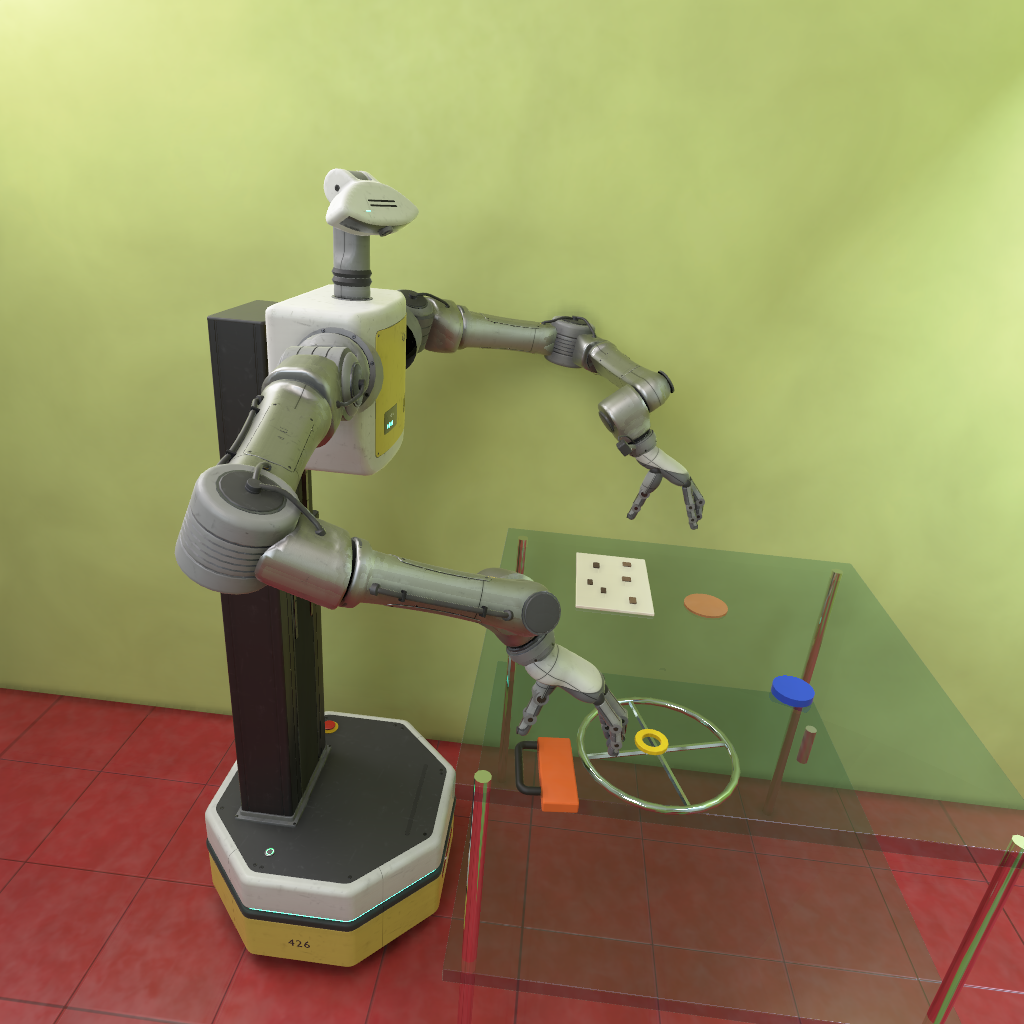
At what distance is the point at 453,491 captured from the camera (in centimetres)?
188.9

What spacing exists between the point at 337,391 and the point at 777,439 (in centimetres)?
117.4

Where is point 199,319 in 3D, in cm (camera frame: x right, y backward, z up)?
(-76.0, -176.5, 46.8)

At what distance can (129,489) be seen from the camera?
196.9 cm

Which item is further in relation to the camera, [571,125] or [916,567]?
[916,567]

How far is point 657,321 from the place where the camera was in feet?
5.492

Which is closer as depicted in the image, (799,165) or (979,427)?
(799,165)

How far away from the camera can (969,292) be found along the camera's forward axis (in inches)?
62.69

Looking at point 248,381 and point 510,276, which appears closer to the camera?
point 248,381

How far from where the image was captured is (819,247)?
158.2 cm

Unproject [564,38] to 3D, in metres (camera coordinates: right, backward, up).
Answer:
(0.106, -1.469, 0.959)

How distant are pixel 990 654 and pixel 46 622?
2.687m

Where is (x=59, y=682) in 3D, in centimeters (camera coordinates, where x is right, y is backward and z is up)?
(-141.2, -226.4, -53.2)

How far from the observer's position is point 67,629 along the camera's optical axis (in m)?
2.178

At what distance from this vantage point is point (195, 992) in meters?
1.496

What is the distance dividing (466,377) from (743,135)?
2.592ft

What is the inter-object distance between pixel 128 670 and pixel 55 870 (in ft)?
2.043

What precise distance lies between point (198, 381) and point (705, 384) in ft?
4.115

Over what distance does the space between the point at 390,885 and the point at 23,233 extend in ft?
5.619

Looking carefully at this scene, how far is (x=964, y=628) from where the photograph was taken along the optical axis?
191.9 cm

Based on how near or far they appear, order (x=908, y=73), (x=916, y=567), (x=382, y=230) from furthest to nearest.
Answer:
(x=916, y=567) > (x=908, y=73) > (x=382, y=230)

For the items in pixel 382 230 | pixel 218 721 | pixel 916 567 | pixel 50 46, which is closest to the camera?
pixel 382 230

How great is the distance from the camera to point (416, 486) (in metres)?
1.892
